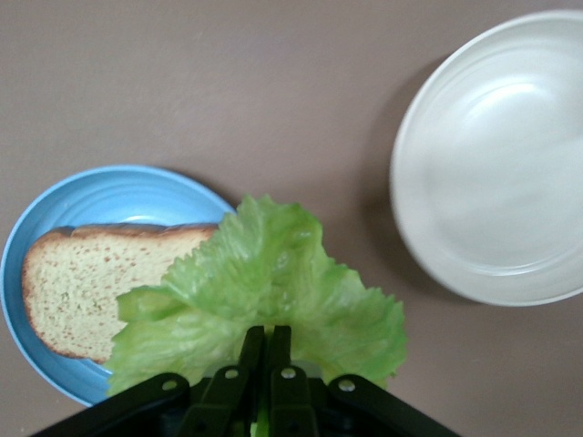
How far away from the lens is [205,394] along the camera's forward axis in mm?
104

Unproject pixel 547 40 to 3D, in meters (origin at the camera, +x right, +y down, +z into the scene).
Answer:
(0.168, -0.119, 0.232)

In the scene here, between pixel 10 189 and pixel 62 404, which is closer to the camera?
pixel 10 189

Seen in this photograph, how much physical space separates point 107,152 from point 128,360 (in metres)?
0.176

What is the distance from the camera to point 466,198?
0.265 meters

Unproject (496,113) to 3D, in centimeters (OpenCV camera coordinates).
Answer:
(14.6, -7.7, 25.3)

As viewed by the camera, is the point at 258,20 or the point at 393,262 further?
the point at 393,262

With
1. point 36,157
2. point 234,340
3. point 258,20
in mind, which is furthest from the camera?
point 36,157

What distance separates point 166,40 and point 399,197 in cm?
20.1

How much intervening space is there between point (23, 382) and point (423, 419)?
0.356 meters

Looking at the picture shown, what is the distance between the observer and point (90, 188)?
255mm

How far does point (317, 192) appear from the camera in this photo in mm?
271

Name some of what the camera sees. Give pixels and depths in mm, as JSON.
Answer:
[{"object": "frilly lettuce leaf", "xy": [260, 295], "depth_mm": 151}]

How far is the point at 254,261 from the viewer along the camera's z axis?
154mm

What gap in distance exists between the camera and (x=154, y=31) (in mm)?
250

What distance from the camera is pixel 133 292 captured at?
0.156 m

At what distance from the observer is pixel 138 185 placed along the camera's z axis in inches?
10.10

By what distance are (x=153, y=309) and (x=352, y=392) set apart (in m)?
0.092
